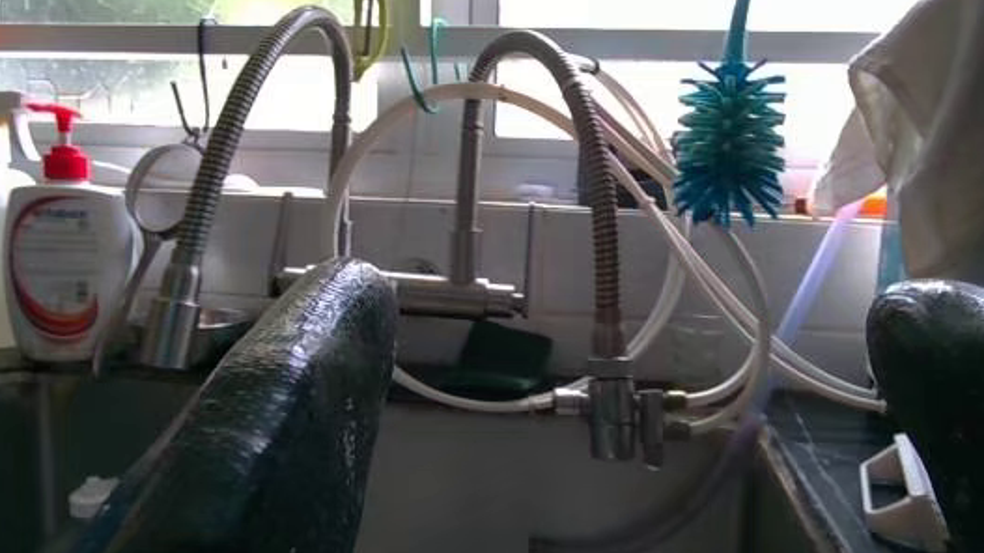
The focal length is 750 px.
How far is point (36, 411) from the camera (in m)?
0.561
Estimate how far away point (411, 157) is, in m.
0.581
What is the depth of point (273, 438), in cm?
6.2
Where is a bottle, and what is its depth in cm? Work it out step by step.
Pixel: (70, 226)
Edge pixels: (72, 111), (72, 359)
Apparent size = 359 - 111 = 248 px
True size ~ 19.3 cm
Depth = focal length * true size / apparent size = 750 * 19.3 / 248 = 58.4 cm
